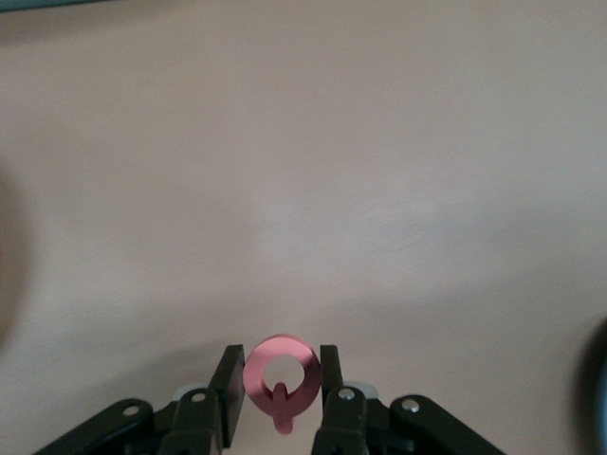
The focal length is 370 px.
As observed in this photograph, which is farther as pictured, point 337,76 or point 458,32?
point 458,32

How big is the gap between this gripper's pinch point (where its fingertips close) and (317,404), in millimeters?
109

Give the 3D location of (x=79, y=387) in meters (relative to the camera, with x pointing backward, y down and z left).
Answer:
(-0.236, 0.103, 0.147)

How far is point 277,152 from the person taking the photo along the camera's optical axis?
0.276 m

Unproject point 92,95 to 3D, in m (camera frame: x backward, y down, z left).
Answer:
(-0.265, -0.098, 0.155)

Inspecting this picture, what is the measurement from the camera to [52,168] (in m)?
0.254

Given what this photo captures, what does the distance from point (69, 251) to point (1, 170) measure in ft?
0.244

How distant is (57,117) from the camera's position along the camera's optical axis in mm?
260

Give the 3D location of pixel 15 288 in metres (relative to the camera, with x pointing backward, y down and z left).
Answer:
(-0.240, 0.039, 0.191)

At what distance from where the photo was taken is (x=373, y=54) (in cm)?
29.9

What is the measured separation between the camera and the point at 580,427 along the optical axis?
0.890 ft

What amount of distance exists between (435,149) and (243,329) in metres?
0.203

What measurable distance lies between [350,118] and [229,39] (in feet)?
0.372

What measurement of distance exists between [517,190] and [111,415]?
0.310 m

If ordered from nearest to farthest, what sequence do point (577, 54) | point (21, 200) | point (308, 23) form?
1. point (21, 200)
2. point (308, 23)
3. point (577, 54)

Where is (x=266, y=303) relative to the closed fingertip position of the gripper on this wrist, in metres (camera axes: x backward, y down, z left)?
(-0.095, -0.007, 0.016)

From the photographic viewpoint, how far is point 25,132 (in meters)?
0.256

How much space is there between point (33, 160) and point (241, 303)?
176 millimetres

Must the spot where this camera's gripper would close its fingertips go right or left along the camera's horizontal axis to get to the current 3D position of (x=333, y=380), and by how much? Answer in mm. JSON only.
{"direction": "right", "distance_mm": 20}

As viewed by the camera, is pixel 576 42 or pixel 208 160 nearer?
pixel 208 160

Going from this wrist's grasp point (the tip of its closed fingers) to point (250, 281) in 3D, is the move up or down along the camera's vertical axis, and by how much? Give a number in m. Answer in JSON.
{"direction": "up", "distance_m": 0.023}

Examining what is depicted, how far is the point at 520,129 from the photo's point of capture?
306 millimetres

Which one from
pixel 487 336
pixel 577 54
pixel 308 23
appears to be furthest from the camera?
pixel 577 54

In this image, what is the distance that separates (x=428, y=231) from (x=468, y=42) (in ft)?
0.562

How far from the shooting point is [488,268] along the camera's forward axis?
28.3 cm

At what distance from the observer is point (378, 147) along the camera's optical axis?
28.7 centimetres

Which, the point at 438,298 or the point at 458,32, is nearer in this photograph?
the point at 438,298
